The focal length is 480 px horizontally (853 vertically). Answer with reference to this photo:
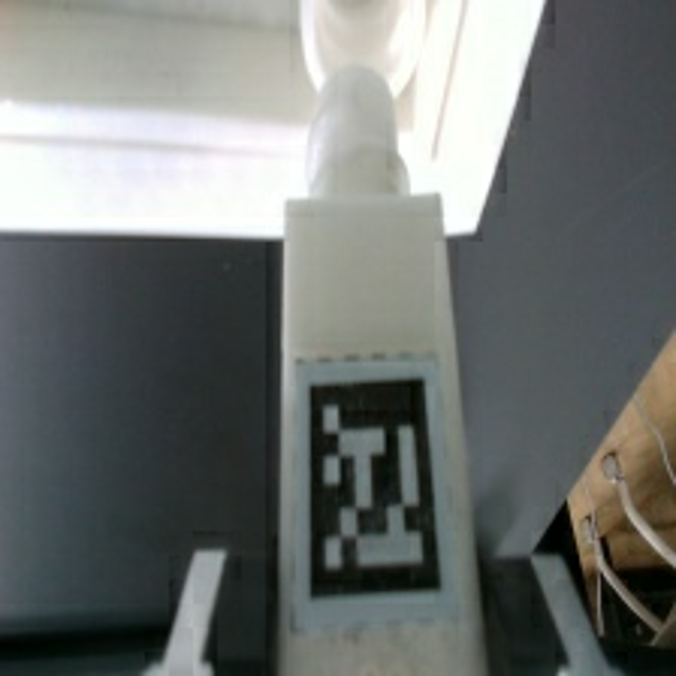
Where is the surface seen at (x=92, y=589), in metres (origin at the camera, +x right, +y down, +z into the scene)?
(-0.186, 0.107, 0.354)

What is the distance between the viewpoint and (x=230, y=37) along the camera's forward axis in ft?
0.49

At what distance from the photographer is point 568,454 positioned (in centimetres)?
32.0

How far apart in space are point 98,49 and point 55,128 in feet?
0.06

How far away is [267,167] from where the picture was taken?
0.14 m

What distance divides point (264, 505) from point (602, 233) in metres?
0.21

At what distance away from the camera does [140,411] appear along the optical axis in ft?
0.83

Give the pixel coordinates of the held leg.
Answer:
(369, 424)

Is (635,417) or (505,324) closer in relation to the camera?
(505,324)

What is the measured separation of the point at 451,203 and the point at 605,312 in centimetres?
13.4

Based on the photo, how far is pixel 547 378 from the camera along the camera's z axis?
273 mm

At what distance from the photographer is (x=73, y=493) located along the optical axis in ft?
0.94

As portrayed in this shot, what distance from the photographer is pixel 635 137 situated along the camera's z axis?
0.19m

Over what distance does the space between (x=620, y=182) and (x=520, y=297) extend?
0.05 meters

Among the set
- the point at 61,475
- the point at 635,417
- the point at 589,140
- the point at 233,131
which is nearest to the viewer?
the point at 233,131

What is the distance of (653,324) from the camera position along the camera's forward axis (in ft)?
0.84

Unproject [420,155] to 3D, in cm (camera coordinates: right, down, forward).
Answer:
(2.4, -3.1, 14.9)

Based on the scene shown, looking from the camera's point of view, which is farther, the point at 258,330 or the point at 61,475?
the point at 61,475
